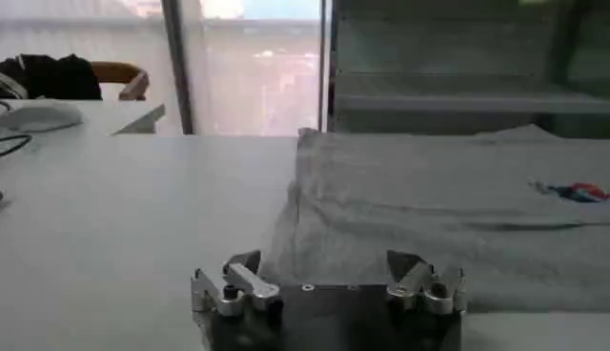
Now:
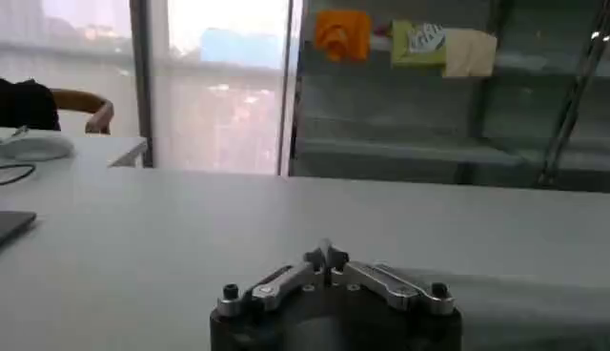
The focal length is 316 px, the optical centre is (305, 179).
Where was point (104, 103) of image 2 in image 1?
[138, 73]
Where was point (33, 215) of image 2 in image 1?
[1, 194]
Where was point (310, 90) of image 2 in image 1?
[348, 38]
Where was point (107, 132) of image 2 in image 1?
[143, 100]
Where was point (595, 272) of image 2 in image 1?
out of view
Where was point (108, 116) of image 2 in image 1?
[143, 86]
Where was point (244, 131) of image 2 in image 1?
[282, 93]
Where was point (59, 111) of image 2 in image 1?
[101, 84]
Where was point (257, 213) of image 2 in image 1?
[272, 183]
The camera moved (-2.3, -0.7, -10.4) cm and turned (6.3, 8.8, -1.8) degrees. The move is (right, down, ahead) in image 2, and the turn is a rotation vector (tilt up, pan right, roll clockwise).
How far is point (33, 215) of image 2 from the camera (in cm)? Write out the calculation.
Same point in image 1: (1, 194)
Lens distortion: small
Corrected for the turn = (1, 194) rotated by (-6.3, -8.8, 1.8) degrees = (-115, 223)
Parallax in x = -115 − 33 = -148 px
Pixels from centre = -115 − 305 = -420 px
Depth = (focal length × move right − pixels from centre × move ahead) / parallax = (316 × (-2.3) − (-420) × (-10.4)) / (-148) = (-726.8 − 4368) / (-148) = -5094.8 / (-148) = 34.4 cm
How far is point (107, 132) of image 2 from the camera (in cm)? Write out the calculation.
Same point in image 1: (143, 100)
Lens distortion: small
Corrected for the turn = (143, 100) rotated by (-6.3, -8.8, 1.8) degrees = (83, 124)
Parallax in x = 83 − 107 = -24 px
Pixels from centre = 83 − 305 = -222 px
Depth = (focal length × move right − pixels from centre × move ahead) / parallax = (316 × (-2.3) − (-222) × (-10.4)) / (-24) = (-726.8 − 2308.8) / (-24) = -3035.6 / (-24) = 126.5 cm
